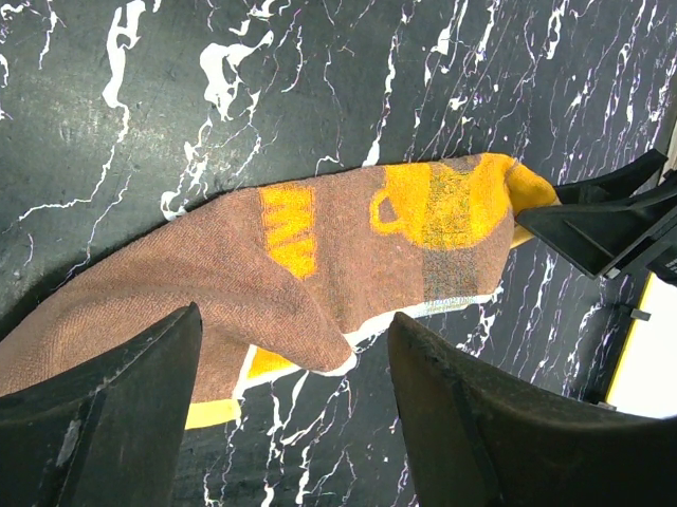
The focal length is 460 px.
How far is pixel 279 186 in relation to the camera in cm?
28.0

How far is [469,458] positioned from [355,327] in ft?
0.873

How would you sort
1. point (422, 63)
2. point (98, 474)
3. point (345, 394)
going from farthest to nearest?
1. point (345, 394)
2. point (422, 63)
3. point (98, 474)

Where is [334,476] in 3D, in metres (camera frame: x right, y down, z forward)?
(-0.004, 0.189, 0.385)

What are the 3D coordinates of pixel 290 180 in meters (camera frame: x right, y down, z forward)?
(-0.031, -0.047, 0.289)

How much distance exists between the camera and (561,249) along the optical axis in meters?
0.407

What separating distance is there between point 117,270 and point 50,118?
77mm

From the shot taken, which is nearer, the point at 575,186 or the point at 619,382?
the point at 575,186

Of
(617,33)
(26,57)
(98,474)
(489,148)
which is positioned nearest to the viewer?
(98,474)

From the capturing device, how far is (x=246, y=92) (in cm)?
25.7

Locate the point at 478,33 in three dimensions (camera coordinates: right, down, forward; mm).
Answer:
(111, -176, 375)

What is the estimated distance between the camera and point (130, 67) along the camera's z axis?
0.214 meters

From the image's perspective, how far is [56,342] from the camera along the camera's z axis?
19.0cm

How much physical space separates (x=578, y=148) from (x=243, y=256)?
432 mm

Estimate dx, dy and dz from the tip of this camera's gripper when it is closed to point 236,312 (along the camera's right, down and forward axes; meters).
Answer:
(-0.041, 0.012, 0.101)

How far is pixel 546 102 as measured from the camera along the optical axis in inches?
18.27

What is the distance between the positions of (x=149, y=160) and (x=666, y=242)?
15.07 inches

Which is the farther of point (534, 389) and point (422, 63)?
point (422, 63)

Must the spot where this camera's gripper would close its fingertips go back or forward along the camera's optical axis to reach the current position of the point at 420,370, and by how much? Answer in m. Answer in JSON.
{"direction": "back", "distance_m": 0.043}

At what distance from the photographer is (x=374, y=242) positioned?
0.341m

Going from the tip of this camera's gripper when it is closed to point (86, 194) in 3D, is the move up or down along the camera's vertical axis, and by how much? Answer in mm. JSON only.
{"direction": "up", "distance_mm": 49}

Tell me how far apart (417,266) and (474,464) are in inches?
11.89

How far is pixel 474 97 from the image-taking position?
390 mm

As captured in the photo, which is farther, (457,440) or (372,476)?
(372,476)

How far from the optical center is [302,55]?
0.901 ft

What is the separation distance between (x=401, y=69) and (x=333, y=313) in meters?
0.180

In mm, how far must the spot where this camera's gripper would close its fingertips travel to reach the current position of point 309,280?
163
